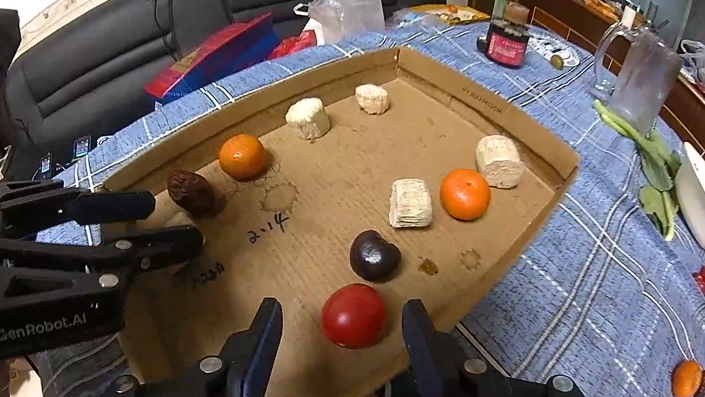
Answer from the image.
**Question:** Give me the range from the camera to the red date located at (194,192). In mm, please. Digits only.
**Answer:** 185

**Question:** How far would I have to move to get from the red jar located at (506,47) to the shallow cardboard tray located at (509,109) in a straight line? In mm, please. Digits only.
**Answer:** 185

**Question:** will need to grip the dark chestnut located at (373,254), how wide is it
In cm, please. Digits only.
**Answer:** 2.7

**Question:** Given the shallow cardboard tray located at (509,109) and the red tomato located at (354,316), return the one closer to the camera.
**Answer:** red tomato

